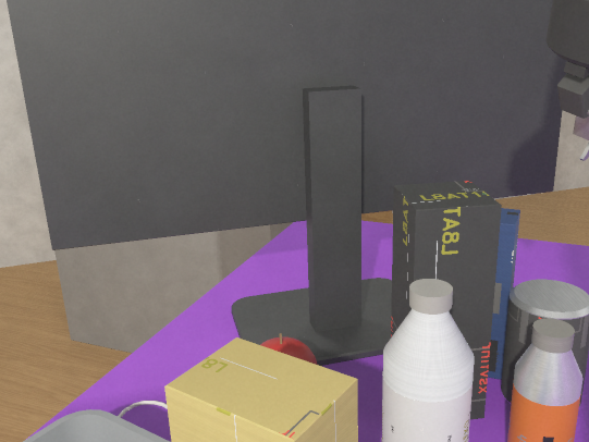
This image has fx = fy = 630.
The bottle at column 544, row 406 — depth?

The picture puts the bottle at column 544, row 406 at a depth of 18.3in.

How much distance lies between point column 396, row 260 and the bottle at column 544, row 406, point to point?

Point column 396, row 260 and the bottle at column 544, row 406 are 6.9in apart.

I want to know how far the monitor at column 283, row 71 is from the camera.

The distance from the camera to the monitor at column 283, row 71 is 25.0in.

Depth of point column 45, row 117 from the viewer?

The picture puts point column 45, row 117 at a depth of 23.5in.

